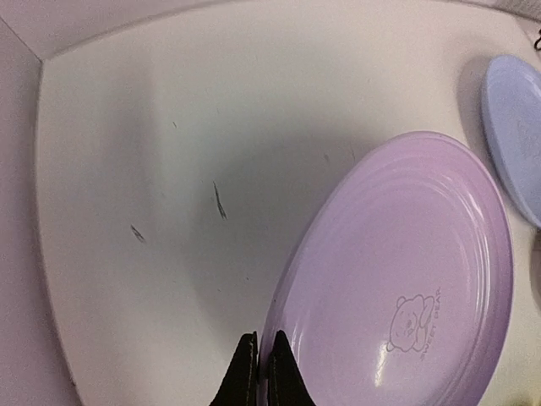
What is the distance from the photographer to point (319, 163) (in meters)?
0.22

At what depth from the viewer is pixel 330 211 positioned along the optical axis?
0.12m

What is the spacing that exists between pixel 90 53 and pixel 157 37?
7.8 centimetres

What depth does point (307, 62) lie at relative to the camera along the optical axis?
23.9 centimetres

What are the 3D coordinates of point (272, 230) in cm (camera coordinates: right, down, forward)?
(0.7, 2.3, 20.7)

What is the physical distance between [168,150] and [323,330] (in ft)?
0.56

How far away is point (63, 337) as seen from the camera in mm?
184

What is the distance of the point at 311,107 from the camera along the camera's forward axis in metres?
0.23

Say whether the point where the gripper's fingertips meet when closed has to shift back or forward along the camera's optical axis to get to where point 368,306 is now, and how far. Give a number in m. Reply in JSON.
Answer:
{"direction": "forward", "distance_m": 0.032}

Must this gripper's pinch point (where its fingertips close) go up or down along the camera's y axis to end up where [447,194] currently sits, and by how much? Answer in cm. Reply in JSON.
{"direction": "up", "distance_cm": 5.5}

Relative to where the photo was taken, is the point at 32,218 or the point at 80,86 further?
the point at 80,86

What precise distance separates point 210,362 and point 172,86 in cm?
22.6

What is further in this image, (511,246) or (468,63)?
(468,63)

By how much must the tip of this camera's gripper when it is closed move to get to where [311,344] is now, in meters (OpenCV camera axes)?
(0.022, 0.012, 0.023)

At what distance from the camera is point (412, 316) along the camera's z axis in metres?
0.13

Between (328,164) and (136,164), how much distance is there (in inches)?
5.98

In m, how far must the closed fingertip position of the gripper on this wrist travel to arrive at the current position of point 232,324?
0.11

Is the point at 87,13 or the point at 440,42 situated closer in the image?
the point at 87,13

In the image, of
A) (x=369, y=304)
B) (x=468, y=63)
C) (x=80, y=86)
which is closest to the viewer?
(x=369, y=304)

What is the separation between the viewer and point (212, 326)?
0.627 feet

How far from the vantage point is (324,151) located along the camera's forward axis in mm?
221

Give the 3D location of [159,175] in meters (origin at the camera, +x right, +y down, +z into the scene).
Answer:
(-0.080, -0.018, 0.213)

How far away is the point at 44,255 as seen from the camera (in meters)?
0.20

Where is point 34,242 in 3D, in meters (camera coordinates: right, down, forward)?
(-0.199, 0.038, 0.194)

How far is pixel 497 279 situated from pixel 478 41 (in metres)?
0.31

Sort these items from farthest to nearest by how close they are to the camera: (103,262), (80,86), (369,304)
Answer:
1. (80,86)
2. (103,262)
3. (369,304)

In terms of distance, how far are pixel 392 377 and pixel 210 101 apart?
23.5cm
